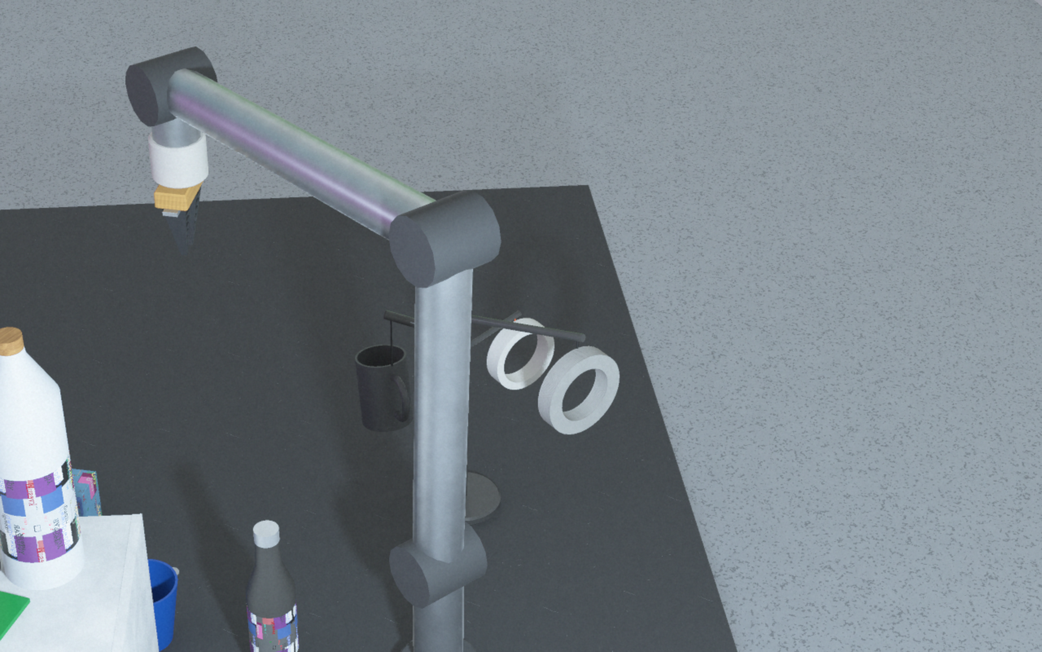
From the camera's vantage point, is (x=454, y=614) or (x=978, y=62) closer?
(x=454, y=614)

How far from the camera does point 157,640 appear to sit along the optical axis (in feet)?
7.36

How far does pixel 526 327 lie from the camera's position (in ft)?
7.48

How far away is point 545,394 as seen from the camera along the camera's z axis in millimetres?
2235

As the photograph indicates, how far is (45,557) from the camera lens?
6.377 ft

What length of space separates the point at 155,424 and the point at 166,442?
0.05 m

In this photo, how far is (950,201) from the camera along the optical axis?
15.440 feet

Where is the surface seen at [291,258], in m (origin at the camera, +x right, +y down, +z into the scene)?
(-0.393, -0.115, 3.040)

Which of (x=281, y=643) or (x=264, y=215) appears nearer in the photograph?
(x=281, y=643)

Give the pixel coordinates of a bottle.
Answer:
(270,596)

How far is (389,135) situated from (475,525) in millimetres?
2602

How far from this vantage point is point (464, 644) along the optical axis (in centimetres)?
223.5

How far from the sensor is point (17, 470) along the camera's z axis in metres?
1.87

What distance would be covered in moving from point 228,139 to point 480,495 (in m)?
0.68

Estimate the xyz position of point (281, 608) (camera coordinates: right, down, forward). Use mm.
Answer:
(-289, 340, 2147)

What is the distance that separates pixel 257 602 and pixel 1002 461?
213.0cm

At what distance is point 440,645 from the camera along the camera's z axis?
2153 mm
